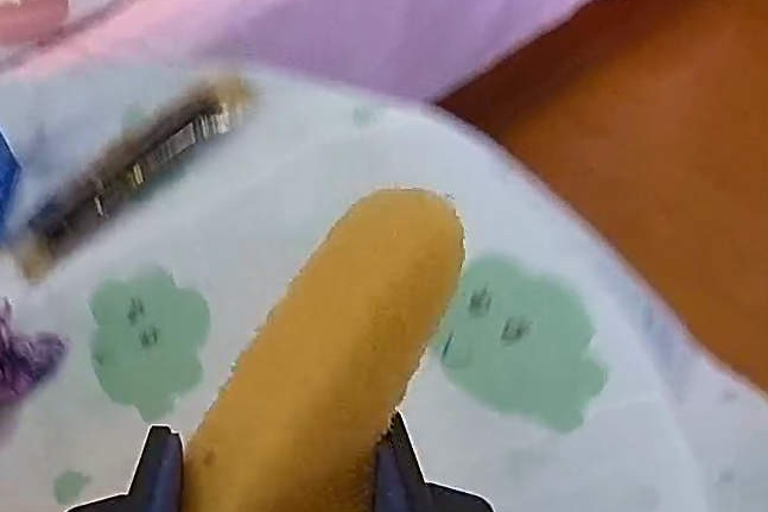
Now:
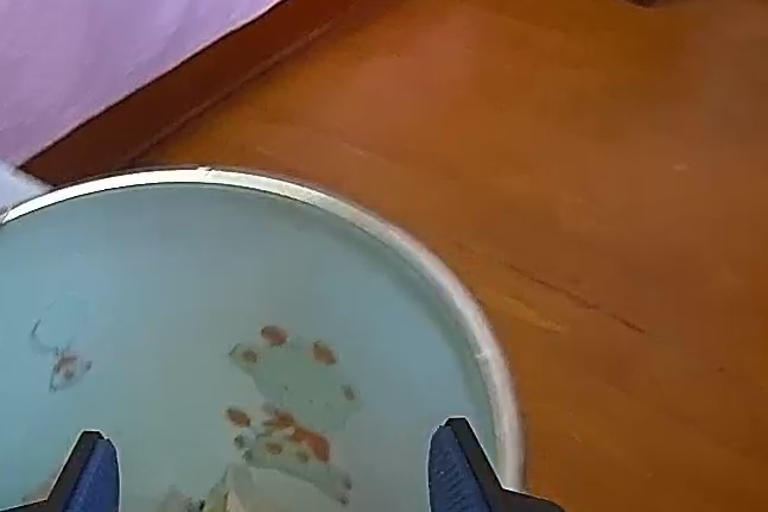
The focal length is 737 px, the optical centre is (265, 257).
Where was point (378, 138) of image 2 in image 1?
[694, 158]
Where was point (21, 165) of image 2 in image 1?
hidden
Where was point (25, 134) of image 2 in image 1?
hidden
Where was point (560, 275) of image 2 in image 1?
out of view
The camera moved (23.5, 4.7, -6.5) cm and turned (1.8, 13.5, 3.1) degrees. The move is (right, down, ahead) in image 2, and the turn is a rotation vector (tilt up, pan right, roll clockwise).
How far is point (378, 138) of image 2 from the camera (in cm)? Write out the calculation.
In image 1: (694, 158)
Lens distortion: too large to triangulate
Depth by eye ≈ 125.8 cm
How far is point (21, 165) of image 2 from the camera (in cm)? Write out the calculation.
In image 1: hidden, so can't triangulate
Depth by eye ≈ 114.6 cm
